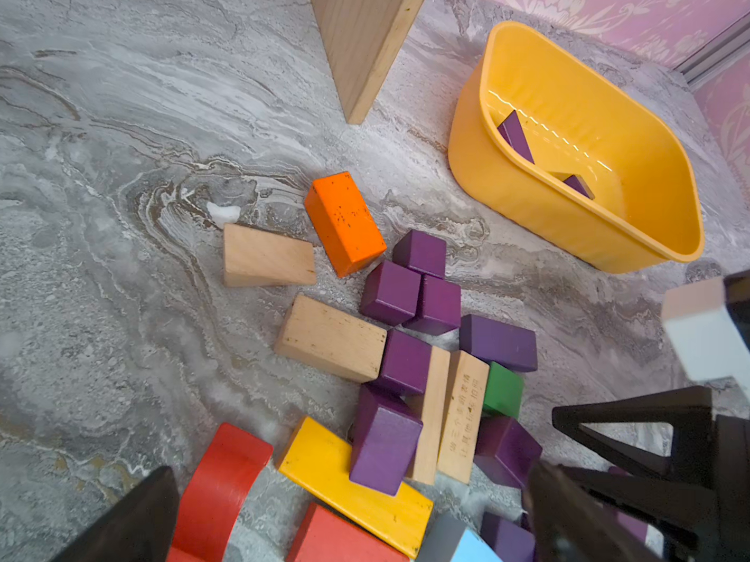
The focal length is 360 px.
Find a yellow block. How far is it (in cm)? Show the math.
Position in the image: (313, 462)
Edges: (290, 441), (424, 532)
Size in the image = √((424 - 290)² + (532 - 441)²) = 162 px
Physical size ≈ 9.2 cm
Depth = focal length × physical size / size in the image = 360 × 9.2 / 162 = 20.4 cm
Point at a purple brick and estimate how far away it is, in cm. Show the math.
Position in the image: (493, 341)
Edges: (494, 361), (505, 323)
Size in the image = √((505 - 494)² + (361 - 323)²) = 40 px
Physical size ≈ 2.9 cm
Depth = focal length × physical size / size in the image = 360 × 2.9 / 40 = 26.1 cm
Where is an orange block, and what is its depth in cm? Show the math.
Position in the image: (334, 202)
Edges: (321, 178), (364, 266)
Size in the image = √((364 - 321)² + (266 - 178)²) = 98 px
Physical size ≈ 6.2 cm
Depth = focal length × physical size / size in the image = 360 × 6.2 / 98 = 22.8 cm
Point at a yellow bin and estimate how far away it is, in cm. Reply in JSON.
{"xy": [595, 134], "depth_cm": 38.6}
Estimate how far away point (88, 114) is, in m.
0.227
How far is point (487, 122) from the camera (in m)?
0.261
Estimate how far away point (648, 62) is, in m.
0.567
